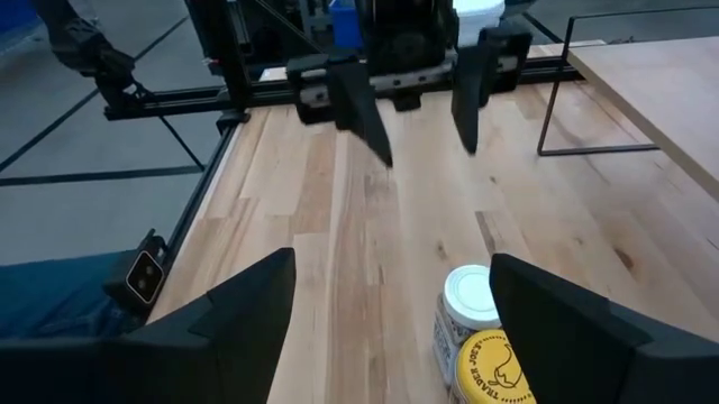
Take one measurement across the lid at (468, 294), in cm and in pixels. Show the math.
True span ≈ 4.4 cm
Edge pixels: (462, 266), (475, 328)
Apparent span = √((475 − 462)² + (328 − 266)²) = 63 px
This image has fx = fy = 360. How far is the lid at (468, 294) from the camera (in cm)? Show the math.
Depth = focal length × true span ÷ apparent span = 360 × 4.4 ÷ 63 = 25.1 cm
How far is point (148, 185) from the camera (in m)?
1.876
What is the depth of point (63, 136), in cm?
238.2
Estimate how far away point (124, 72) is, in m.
0.679
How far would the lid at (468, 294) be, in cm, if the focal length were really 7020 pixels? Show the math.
Depth = focal length × true span ÷ apparent span = 7020 × 4.4 ÷ 63 = 490.3 cm
